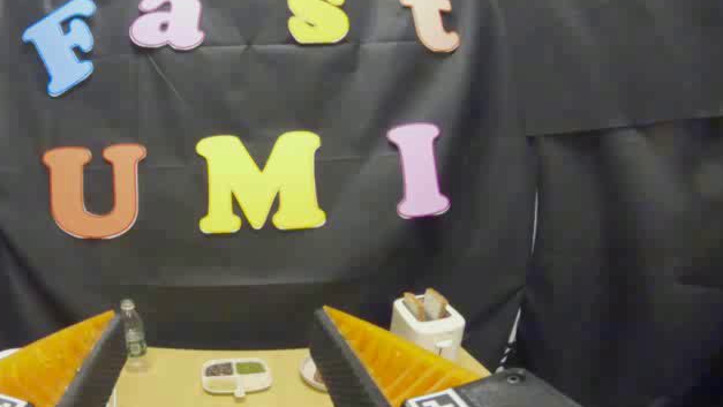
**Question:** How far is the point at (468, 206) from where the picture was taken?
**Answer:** It's about 1.203 m away.

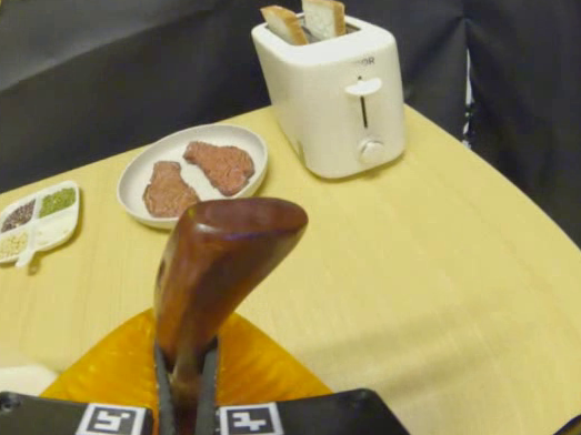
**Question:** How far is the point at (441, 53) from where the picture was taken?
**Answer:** It's about 0.722 m away.

